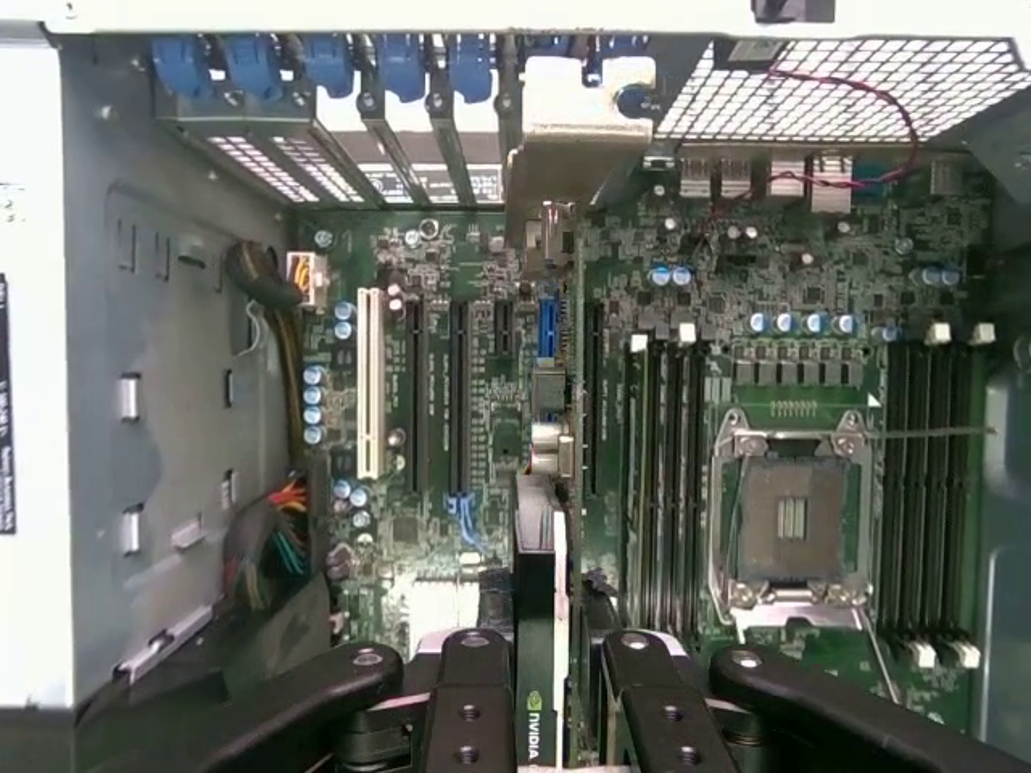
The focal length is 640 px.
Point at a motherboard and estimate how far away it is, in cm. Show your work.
Position in the image: (767, 363)
Opposite edges: (319, 454), (979, 450)
Size in the image = sqrt((979 - 319)^2 + (454 - 450)^2) = 660 px
True size: about 31.3 cm
Distance = focal length * true size / size in the image = 640 * 31.3 / 660 = 30.4 cm
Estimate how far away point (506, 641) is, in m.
0.108
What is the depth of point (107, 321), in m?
0.170
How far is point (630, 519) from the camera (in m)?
0.299
